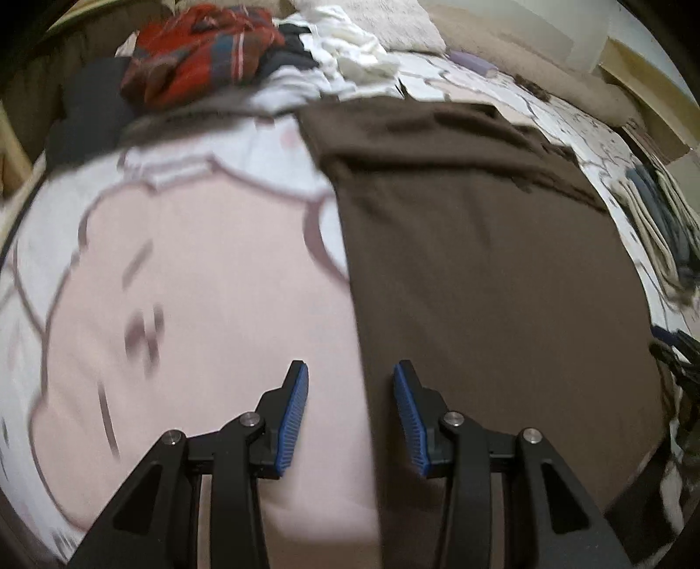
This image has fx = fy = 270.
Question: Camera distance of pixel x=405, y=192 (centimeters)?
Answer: 19 cm.

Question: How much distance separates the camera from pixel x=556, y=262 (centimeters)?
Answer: Approximately 18 cm.

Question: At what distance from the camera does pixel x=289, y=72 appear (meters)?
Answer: I'd say 0.24 m.

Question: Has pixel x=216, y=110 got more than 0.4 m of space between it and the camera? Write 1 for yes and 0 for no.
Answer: 0

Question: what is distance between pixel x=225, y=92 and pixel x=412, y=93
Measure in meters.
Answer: They're about 0.28 m apart.

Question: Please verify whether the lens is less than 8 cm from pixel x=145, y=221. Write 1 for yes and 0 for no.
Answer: 0

